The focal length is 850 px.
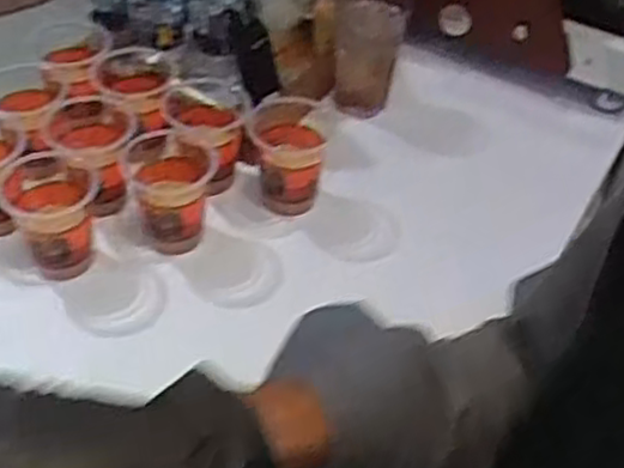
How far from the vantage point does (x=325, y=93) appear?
1.039 meters

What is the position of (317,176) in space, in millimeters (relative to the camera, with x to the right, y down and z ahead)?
(6, -60, 887)

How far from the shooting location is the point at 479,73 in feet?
3.545

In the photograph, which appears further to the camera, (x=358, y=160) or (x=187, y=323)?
(x=358, y=160)

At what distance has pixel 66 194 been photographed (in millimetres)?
804

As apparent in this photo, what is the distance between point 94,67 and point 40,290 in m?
0.254

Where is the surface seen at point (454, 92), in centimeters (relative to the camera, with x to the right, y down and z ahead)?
(17.7, -17.5, 106.4)

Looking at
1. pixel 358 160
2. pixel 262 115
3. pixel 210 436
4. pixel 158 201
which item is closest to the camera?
pixel 210 436

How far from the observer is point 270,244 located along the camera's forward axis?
86.0 centimetres

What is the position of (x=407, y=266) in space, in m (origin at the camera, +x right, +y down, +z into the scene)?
(0.099, 0.034, 0.878)

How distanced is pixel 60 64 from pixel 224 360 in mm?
365

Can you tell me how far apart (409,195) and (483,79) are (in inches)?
9.08

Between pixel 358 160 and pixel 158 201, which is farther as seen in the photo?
pixel 358 160

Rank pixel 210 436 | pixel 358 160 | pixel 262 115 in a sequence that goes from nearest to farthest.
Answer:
pixel 210 436 < pixel 262 115 < pixel 358 160

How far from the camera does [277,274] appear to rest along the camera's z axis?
2.758 feet

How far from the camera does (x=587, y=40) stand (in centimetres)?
103.1

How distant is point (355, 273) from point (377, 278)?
0.024 metres

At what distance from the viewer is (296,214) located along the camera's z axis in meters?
0.901

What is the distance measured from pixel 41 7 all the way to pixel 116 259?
2096 mm

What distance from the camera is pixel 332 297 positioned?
33.56 inches

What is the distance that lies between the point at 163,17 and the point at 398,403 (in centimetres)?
62.8

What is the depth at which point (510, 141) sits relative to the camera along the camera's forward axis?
40.07 inches

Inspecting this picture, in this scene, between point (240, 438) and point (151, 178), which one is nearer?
point (240, 438)
